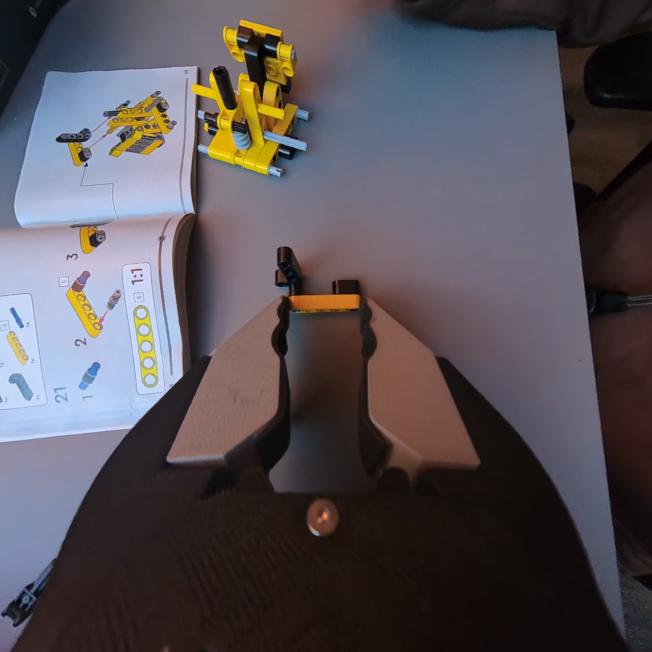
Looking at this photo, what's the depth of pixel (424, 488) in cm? 6.3 cm
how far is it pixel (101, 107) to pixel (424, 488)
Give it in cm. 27.9 cm
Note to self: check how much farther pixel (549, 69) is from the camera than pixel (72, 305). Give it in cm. 6.9 cm
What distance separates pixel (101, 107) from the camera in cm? 18.3 cm
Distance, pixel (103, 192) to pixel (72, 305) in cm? 7.7 cm
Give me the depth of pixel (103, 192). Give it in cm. 16.3 cm
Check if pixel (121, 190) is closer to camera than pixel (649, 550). yes
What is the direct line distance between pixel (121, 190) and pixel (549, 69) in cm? 30.8 cm
